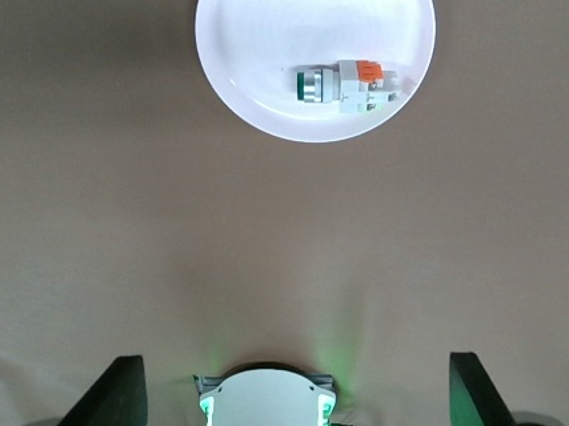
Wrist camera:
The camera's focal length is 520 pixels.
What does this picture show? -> A view down onto a plain brownish surface, with a small push-button-like part on a white plate at the top and parts of a gripper along the bottom edge.
What's the depth to the point at (432, 179)? Answer in inches. Format: JSON -> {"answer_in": 19}
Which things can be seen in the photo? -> Plate, push-button-like part, gripper parts, plain surface
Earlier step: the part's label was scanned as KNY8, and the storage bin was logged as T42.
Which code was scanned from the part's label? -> The part's label was scanned as KNY8.
How far off is the point at (212, 148) from whoever took this picture? Answer in inches. Format: JSON -> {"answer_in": 19}
i need the depth for the pink-white plate @ (301, 1)
Answer in inches. Format: JSON -> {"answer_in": 15}
